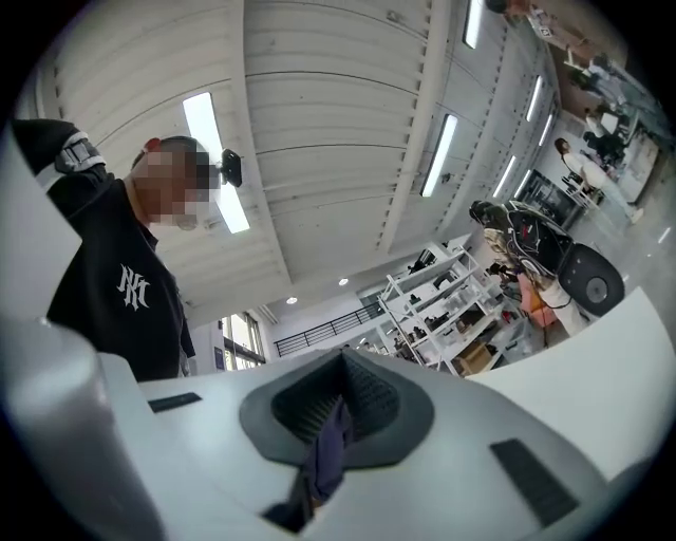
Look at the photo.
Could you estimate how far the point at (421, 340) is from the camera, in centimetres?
It's about 207.6 cm away.
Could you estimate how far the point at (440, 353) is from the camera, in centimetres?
It's about 172.7 cm away.
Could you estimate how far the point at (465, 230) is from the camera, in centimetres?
It's about 492.8 cm away.
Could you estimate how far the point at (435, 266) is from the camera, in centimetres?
It's about 277.2 cm away.
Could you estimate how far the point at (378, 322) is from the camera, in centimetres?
It's about 866.1 cm away.
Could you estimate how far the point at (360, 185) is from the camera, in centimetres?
It's about 215.8 cm away.
